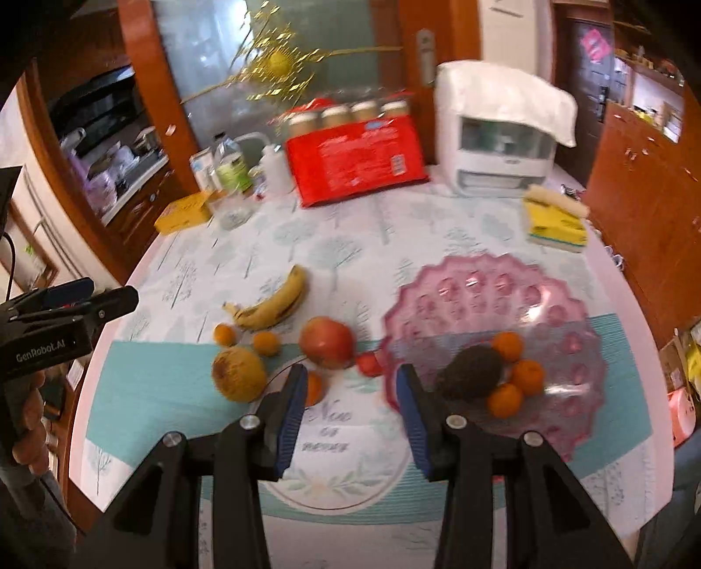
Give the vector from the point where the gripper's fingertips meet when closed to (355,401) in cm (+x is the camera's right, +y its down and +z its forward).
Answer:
(0.4, 8.2, 17.1)

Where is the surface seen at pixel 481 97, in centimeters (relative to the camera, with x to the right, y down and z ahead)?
(22.8, -35.6, 32.5)

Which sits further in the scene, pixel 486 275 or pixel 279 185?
pixel 279 185

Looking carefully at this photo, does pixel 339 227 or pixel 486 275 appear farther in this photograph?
pixel 339 227

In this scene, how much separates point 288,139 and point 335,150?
0.327 ft

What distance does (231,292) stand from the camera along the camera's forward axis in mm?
435

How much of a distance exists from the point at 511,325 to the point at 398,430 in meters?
0.201

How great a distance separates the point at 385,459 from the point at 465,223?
1.394 ft

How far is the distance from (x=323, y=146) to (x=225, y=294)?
341mm

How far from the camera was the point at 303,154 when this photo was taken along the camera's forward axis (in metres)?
0.471

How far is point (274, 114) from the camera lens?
22.08 inches

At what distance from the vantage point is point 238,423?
75 mm

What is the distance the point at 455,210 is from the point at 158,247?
74.7 centimetres

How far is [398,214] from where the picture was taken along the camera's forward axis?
1.651ft

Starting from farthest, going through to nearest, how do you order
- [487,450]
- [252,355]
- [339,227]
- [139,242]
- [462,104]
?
[139,242] → [339,227] → [462,104] → [252,355] → [487,450]

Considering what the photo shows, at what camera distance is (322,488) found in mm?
240

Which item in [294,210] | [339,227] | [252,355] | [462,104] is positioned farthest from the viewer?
[294,210]

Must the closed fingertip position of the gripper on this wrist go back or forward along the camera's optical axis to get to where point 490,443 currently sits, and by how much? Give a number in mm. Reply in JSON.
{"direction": "back", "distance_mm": 64}

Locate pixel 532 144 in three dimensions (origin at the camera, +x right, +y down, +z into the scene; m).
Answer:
(0.384, -0.333, 0.397)

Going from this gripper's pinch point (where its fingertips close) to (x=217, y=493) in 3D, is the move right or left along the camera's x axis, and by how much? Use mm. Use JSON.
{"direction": "left", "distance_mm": 34}

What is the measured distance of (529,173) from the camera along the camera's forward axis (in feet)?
1.416

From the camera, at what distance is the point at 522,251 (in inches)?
16.00

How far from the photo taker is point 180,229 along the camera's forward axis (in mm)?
611

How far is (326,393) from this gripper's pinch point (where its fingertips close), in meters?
0.200

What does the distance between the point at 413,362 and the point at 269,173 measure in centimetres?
54.0

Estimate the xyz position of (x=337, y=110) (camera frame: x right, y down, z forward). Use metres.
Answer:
(-0.029, -0.393, 0.450)
